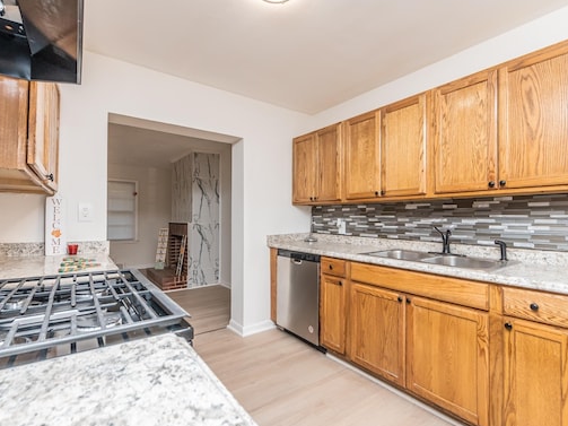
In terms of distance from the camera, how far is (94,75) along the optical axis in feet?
7.14

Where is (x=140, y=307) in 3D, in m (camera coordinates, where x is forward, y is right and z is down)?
(0.86, -0.44, 0.29)

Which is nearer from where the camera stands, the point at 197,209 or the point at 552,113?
the point at 552,113

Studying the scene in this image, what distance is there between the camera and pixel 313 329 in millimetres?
2549

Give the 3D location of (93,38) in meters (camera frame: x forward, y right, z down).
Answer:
(2.02, -1.33, -1.20)

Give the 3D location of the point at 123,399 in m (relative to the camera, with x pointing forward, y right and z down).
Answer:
(0.42, -0.24, 0.28)

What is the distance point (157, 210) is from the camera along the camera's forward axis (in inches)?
252

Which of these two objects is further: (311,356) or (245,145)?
(245,145)

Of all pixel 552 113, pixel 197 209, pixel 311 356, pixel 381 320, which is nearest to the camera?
pixel 552 113

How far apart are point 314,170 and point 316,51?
113 centimetres

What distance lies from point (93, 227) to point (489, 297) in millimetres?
2574

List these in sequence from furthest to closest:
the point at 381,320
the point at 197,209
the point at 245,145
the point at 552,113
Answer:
the point at 197,209 → the point at 245,145 → the point at 381,320 → the point at 552,113

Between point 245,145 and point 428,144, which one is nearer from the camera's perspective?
point 428,144

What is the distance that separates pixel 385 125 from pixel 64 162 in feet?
7.97

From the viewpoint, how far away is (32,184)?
1.52m

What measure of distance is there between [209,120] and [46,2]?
2.08m

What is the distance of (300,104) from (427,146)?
155cm

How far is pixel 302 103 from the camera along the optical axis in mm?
3215

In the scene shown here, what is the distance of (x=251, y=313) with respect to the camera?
2.95 meters

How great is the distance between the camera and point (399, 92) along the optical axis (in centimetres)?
267

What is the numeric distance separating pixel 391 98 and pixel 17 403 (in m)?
3.00

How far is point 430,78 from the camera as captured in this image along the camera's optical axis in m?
2.46

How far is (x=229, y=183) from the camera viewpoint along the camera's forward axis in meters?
4.71
